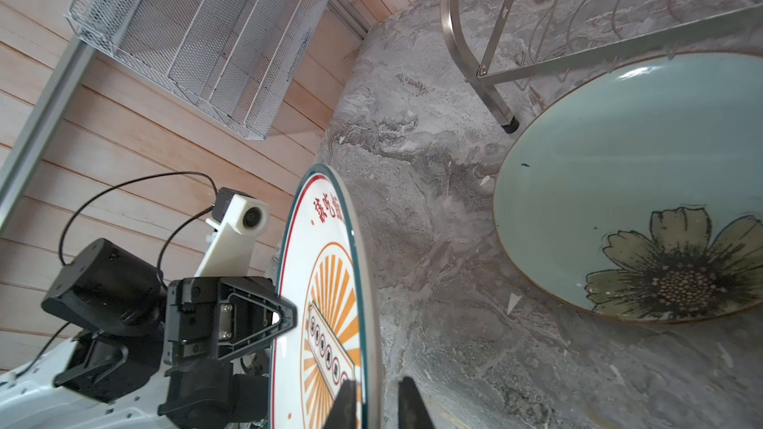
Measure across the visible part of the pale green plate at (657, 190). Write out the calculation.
Physical span ~ 19.5 cm
Opposite edges: (657, 59), (657, 320)
Apparent span = 320 - 59 = 261 px
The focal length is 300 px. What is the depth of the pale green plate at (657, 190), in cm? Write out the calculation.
Depth = focal length * physical span / apparent span = 300 * 19.5 / 261 = 22.4 cm
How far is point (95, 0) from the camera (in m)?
0.469
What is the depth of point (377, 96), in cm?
61.1
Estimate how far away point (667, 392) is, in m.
0.187
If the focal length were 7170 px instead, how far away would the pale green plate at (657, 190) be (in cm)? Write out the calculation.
Depth = focal length * physical span / apparent span = 7170 * 19.5 / 261 = 535.7 cm
